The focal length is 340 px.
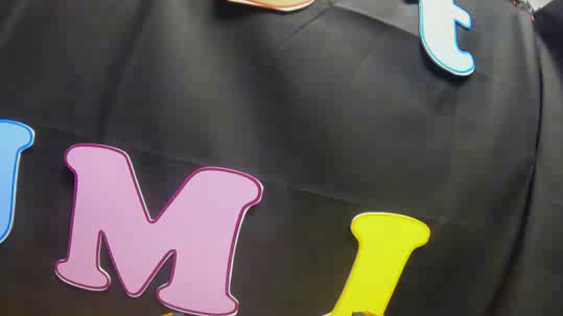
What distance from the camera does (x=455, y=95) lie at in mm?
596

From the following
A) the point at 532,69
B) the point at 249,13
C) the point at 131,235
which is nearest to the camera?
the point at 131,235

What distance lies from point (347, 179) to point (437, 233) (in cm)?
22.0

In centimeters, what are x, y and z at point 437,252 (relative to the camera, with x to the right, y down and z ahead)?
(30.1, 20.1, 57.1)

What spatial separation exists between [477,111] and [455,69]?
10.7 centimetres

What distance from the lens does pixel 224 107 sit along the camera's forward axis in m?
0.531

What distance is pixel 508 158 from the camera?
611mm

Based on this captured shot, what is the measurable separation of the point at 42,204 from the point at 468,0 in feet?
3.468

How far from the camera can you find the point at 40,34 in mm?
482

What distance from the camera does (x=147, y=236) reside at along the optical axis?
0.499 metres

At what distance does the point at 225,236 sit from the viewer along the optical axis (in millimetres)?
517

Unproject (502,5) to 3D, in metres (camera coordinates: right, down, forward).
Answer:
(0.614, -0.489, 0.683)

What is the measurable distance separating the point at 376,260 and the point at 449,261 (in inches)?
6.65

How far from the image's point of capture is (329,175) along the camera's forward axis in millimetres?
545

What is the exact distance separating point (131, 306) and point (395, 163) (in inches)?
21.71

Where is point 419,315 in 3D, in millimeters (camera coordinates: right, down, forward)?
(286, 358, 571)

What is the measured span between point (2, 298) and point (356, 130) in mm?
827

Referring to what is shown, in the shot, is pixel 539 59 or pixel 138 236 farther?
pixel 539 59

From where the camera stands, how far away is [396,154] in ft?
1.845

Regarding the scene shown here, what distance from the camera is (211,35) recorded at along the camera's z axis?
54.1 cm

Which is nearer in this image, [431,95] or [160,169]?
[160,169]

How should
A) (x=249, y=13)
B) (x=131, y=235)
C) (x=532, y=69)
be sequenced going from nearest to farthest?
1. (x=131, y=235)
2. (x=249, y=13)
3. (x=532, y=69)
